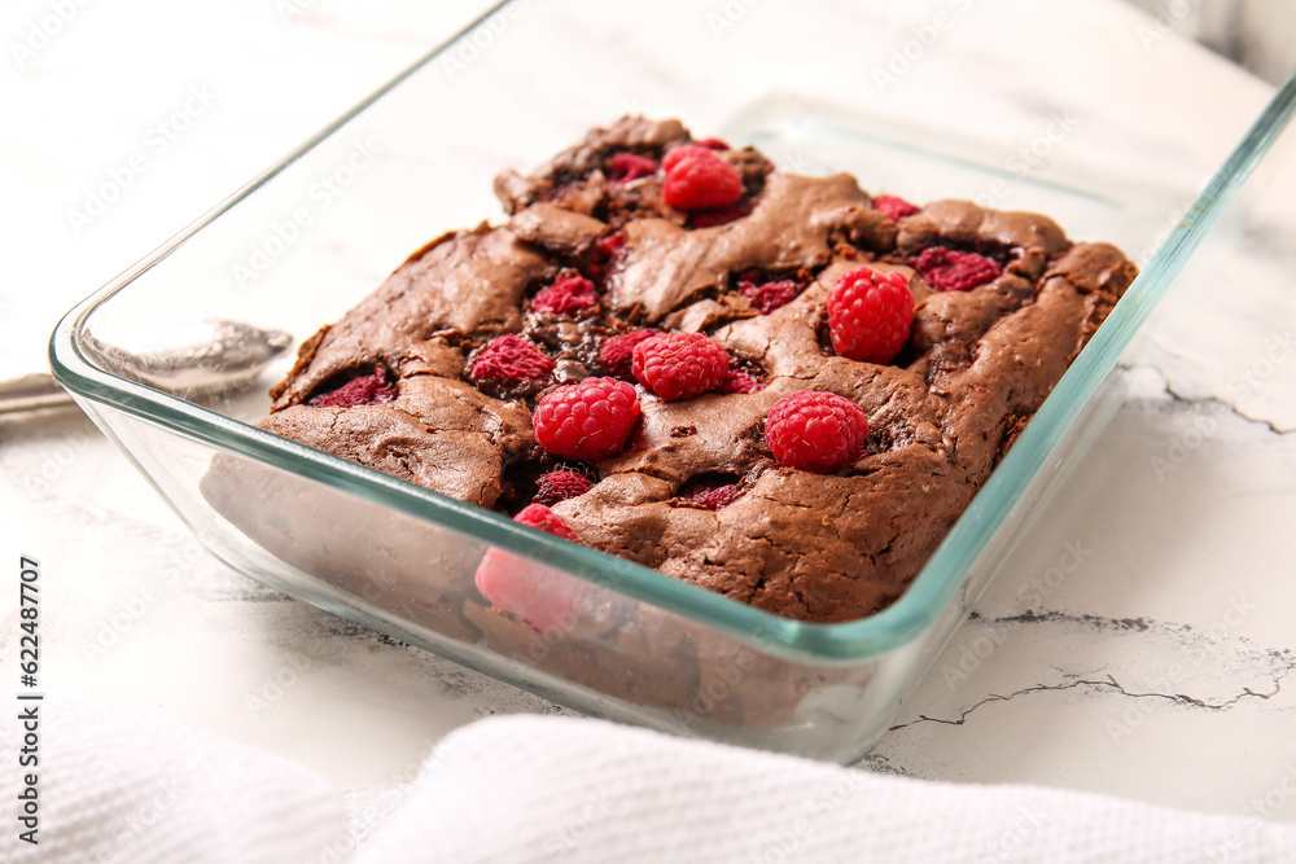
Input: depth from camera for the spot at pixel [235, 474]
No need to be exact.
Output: Somewhere near 37 centimetres.
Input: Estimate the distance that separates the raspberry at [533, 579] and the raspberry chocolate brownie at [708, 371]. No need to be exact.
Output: Estimated: 7 centimetres.
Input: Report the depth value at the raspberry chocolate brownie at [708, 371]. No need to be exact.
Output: I'd say 39 centimetres.
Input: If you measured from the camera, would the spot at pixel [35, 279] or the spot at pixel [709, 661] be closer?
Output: I'd say the spot at pixel [709, 661].
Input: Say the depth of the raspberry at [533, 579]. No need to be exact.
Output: Somewhere near 34 centimetres.
